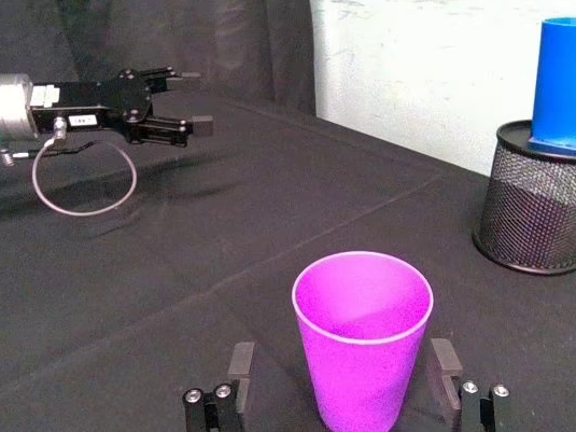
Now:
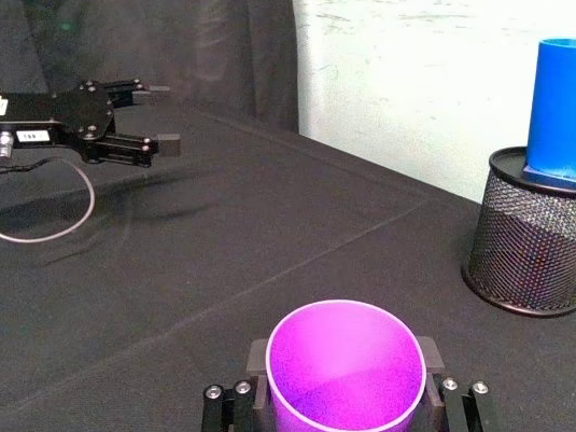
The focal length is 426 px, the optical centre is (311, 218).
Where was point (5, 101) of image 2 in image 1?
[58, 90]
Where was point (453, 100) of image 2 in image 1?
[467, 81]
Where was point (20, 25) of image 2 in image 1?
[54, 20]
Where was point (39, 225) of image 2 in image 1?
[87, 202]
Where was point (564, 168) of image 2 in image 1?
[566, 138]
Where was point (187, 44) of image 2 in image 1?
[208, 33]
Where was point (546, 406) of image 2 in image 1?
[546, 348]
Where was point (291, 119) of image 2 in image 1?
[308, 103]
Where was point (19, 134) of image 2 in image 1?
[71, 118]
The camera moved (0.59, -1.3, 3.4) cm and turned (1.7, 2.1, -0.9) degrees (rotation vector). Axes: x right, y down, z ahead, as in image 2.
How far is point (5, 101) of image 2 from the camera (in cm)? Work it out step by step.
Same point in image 1: (58, 90)
Lens distortion: small
With the camera's turn undone = (58, 90) rotated by (-1.7, -2.1, 0.9) degrees = (41, 97)
Parallax in x = 41 − 5 = 36 px
Pixels from centre = 41 − 311 = -270 px
Depth = (focal length × move right − pixels from centre × move ahead) ÷ parallax = (426 × 0.59 − (-270) × 3.4) ÷ 36 = (251.34 − (-918)) ÷ 36 = 1169.34 ÷ 36 = 32.5 cm
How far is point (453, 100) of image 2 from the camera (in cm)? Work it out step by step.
Same point in image 1: (467, 81)
Lens distortion: small
With the camera's turn undone = (467, 81) rotated by (-1.7, -2.1, 0.9) degrees = (450, 99)
Parallax in x = 450 − 453 = -3 px, too small to triangulate
Depth by eye ≈ 74.7 cm
